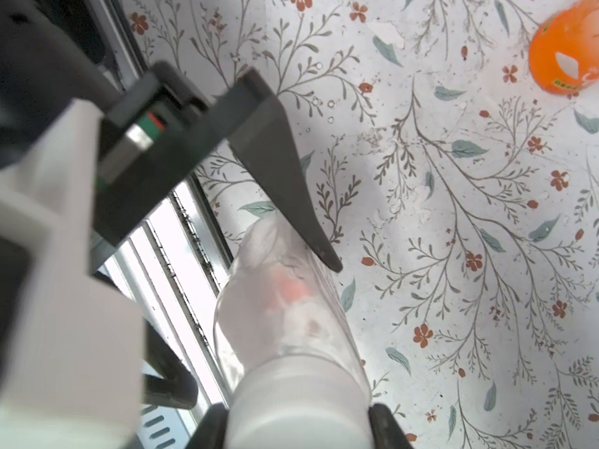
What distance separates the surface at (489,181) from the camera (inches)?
10.7 inches

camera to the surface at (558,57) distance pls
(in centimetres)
24.1 centimetres

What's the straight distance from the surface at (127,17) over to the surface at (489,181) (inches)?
12.5 inches

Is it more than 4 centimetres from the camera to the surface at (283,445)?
Yes

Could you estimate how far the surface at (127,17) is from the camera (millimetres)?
258 millimetres

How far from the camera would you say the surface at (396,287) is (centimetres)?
27.2 centimetres

